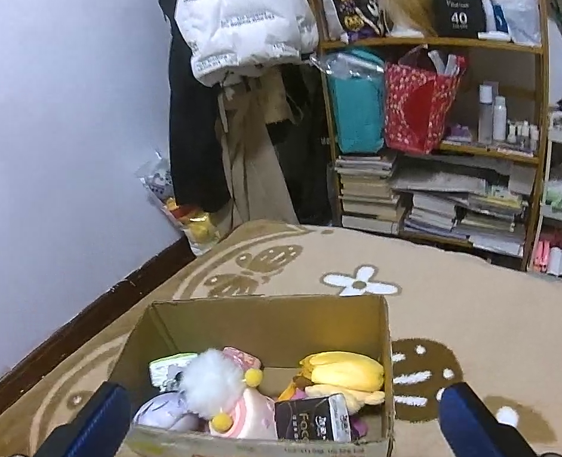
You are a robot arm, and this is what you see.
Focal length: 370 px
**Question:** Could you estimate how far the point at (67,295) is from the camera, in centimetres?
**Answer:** Looks like 113.8 cm.

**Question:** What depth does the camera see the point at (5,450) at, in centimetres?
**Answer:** It's about 32.7 cm away.

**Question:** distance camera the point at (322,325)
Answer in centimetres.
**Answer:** Around 35.0 cm.

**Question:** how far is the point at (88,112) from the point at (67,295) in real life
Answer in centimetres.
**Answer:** Approximately 64.1 cm.

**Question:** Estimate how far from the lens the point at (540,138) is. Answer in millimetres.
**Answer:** Its depth is about 852 mm.

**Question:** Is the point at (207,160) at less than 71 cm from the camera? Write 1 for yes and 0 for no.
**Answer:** 0

